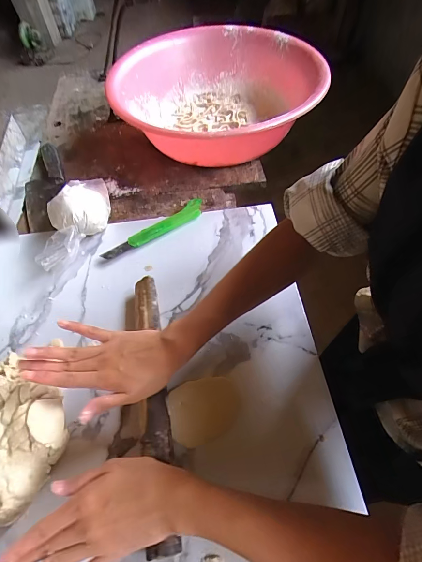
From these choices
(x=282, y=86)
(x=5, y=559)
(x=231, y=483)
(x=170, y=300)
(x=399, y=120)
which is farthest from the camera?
(x=282, y=86)

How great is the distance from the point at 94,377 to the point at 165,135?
0.377m

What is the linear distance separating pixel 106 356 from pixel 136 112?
57.2cm

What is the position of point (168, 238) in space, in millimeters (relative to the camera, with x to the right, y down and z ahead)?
(-70, -70, 508)

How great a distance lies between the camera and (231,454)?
350mm

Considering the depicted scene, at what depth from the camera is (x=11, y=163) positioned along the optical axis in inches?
74.56

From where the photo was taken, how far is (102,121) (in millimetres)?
736

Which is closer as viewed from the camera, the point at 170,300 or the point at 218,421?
the point at 218,421

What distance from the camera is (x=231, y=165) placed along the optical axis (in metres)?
0.611

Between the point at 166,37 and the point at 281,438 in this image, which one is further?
the point at 166,37

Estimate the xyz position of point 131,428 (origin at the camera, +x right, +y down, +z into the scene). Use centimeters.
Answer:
(-9.3, 17.3, 36.2)

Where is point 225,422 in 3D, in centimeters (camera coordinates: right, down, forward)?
(1.8, 16.9, 36.7)

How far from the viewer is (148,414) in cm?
33.9

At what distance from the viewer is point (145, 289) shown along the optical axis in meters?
0.429

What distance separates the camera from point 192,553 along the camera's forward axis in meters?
0.305

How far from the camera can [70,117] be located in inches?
29.22

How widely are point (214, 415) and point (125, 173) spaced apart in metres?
0.504

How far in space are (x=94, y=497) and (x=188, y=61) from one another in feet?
2.741

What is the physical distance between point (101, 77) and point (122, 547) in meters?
0.961

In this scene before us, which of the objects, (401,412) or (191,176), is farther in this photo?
(191,176)

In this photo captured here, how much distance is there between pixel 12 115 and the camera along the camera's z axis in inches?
75.70

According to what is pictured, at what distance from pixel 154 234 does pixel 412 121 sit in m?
0.374

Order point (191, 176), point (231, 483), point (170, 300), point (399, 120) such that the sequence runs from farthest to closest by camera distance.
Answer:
point (191, 176) > point (170, 300) > point (231, 483) > point (399, 120)
